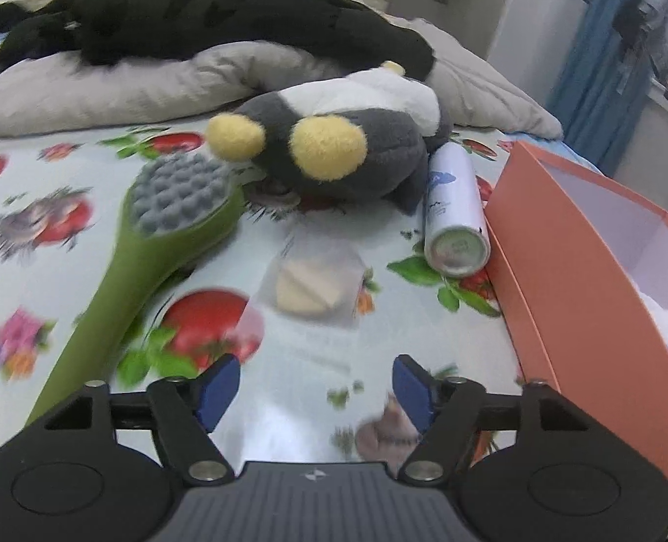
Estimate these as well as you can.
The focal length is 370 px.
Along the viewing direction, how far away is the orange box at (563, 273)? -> around 23.9 cm
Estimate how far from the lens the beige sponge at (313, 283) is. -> around 27.2 cm
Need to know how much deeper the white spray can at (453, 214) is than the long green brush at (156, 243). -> around 7.7 cm
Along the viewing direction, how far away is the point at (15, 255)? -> around 22.6 cm
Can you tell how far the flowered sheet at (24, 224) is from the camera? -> around 25.0 cm
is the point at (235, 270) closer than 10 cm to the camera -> no
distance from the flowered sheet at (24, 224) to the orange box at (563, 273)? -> around 46.5 cm
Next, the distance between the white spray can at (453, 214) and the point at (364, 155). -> around 10.1 cm
